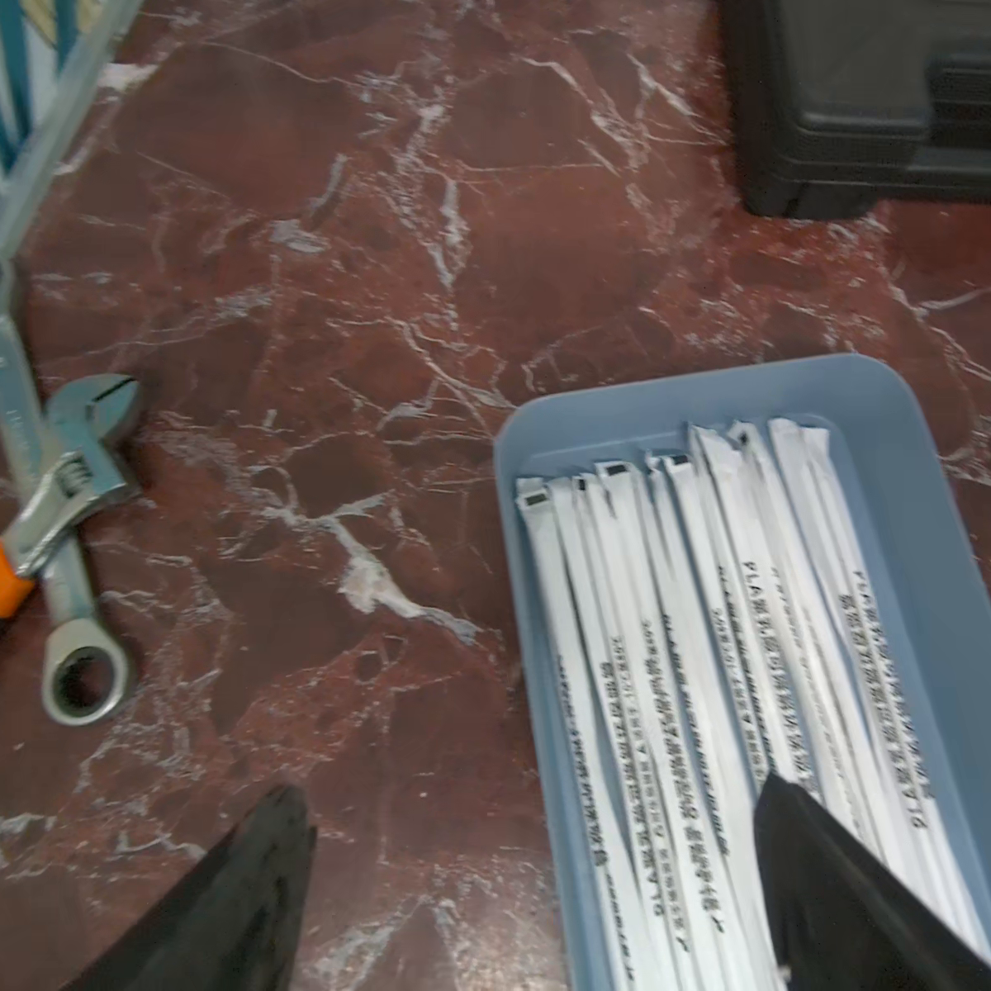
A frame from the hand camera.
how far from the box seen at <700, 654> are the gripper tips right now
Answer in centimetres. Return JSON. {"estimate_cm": 16.1}
